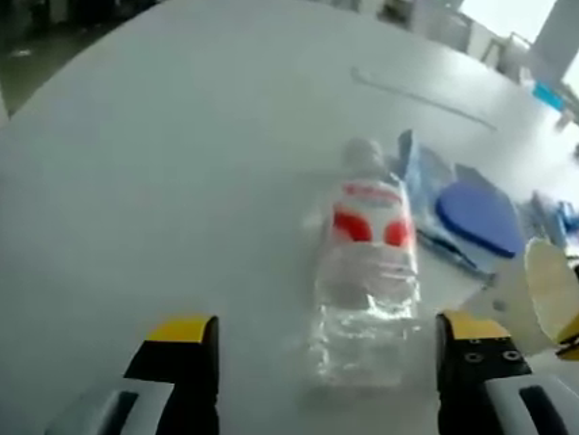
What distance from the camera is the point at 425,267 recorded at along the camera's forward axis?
0.20 meters

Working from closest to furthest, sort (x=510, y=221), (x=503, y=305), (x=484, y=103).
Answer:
(x=503, y=305) < (x=510, y=221) < (x=484, y=103)

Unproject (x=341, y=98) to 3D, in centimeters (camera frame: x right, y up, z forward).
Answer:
(6.3, 14.7, 33.0)

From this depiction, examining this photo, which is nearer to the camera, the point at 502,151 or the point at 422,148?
the point at 422,148

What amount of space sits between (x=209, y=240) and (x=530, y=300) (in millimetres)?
190

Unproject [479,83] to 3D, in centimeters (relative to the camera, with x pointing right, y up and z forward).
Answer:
(50.6, 35.7, 58.7)

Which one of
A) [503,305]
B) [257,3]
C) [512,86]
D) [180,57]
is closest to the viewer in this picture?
[503,305]

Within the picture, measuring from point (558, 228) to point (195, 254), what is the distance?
39.4 cm

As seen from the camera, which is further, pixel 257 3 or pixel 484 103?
pixel 257 3

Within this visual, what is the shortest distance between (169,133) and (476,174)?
12.53 inches

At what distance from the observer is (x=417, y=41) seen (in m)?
0.68

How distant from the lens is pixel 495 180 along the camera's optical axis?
0.30 meters

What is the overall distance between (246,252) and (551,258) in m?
0.20

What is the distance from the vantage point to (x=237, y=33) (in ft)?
1.35

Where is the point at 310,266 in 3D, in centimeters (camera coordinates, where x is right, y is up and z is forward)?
(1.3, -3.2, 18.7)

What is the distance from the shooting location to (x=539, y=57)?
3.680 feet

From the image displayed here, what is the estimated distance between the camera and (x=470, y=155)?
0.32 meters

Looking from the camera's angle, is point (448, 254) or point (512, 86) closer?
point (448, 254)

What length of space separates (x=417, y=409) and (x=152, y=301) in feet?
0.56

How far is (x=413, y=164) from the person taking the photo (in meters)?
0.24

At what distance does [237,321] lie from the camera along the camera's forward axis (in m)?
0.16

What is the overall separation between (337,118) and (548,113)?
3.654 ft

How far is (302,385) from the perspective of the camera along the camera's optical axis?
0.14 metres
